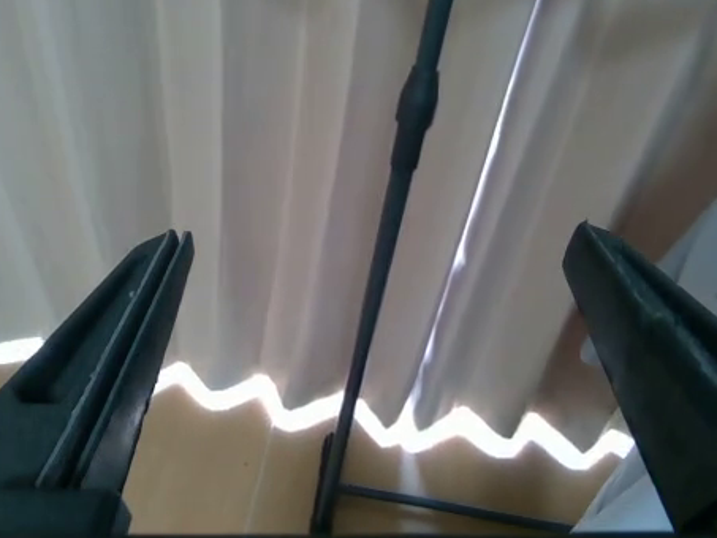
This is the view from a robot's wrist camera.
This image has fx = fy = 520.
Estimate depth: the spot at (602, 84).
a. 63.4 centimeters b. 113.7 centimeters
a.
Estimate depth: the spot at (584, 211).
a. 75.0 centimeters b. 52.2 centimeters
a.
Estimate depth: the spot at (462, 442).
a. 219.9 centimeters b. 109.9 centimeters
b.
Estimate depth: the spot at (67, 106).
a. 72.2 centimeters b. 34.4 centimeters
a.
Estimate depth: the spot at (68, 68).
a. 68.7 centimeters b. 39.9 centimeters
a.
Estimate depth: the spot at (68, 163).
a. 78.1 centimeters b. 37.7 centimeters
a.
